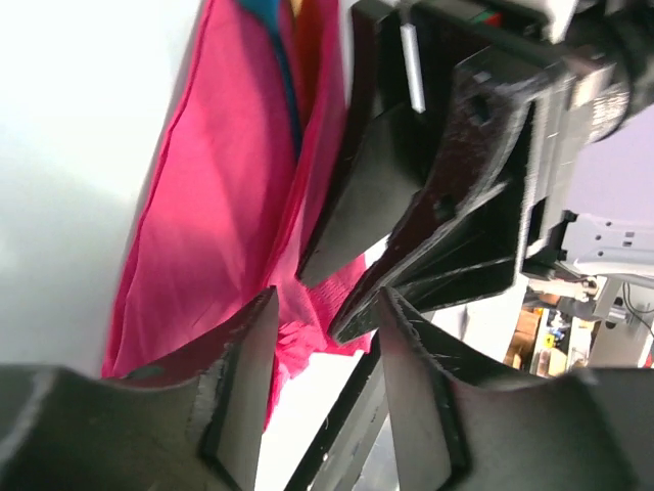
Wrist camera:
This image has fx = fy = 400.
In camera coordinates, pixel [341, 399] has a depth of 33.2 cm.
The picture puts pixel [605, 70] at a depth of 10.8 cm.
Pixel [76, 300] lies at roughly 10.2 cm from the camera.
Seen from the camera, pixel [575, 68] lies at a depth of 10.5 cm.
Pixel [512, 81] appears at a camera distance of 9.9 cm.
The distance from the camera to pixel [47, 103] is 8.4 cm.
The distance between the lens and pixel [134, 64] is 9.8 cm.
